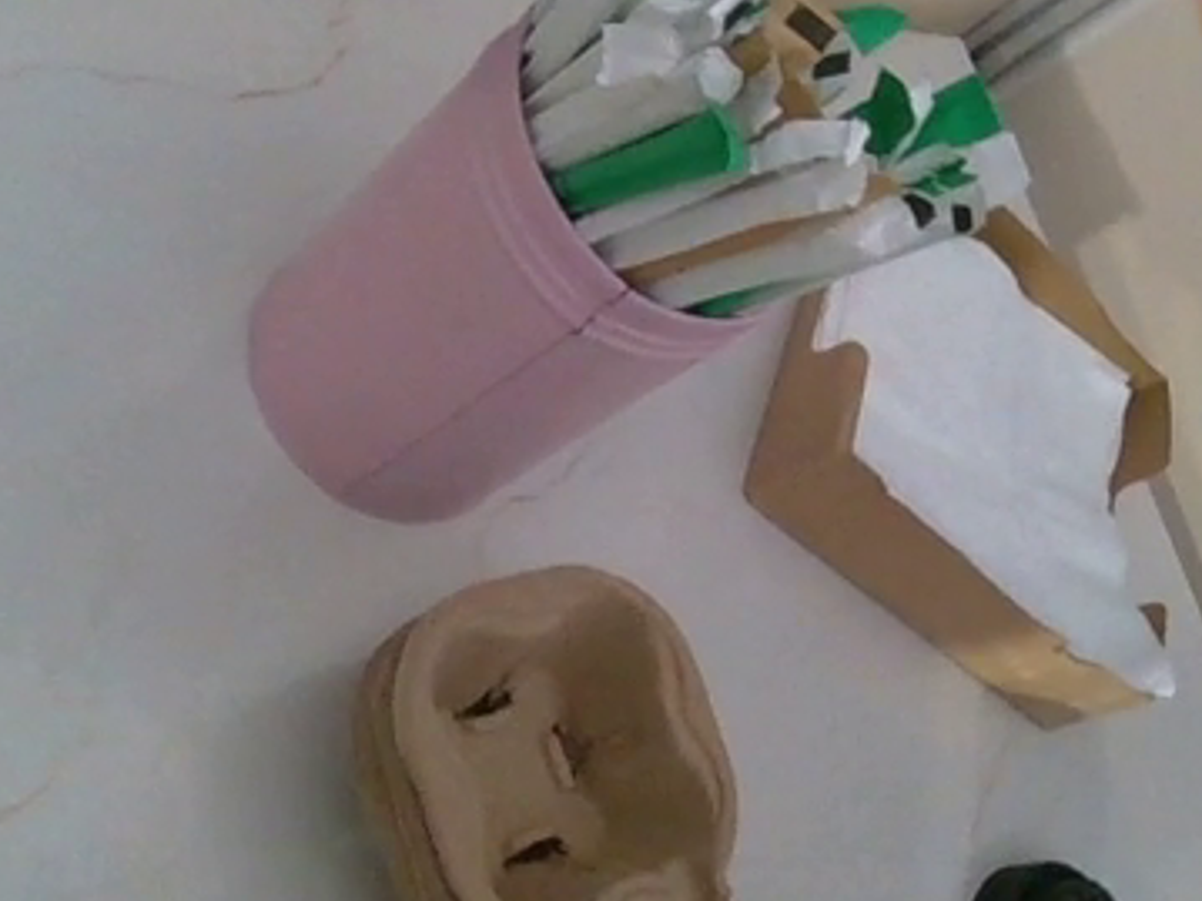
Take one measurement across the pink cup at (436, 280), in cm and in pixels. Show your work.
Actual span ≈ 9.2 cm
Edges: (363, 189), (564, 440)
Span in the image = √((564 − 363)² + (440 − 189)²) = 322 px
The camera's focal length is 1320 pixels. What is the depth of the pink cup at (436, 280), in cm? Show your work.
Depth = focal length × actual span / span in the image = 1320 × 9.2 / 322 = 37.7 cm
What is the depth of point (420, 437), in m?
0.392
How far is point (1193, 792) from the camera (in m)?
0.692
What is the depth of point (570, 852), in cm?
40.1
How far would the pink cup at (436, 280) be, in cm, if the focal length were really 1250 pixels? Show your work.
Depth = focal length × actual span / span in the image = 1250 × 9.2 / 322 = 35.7 cm
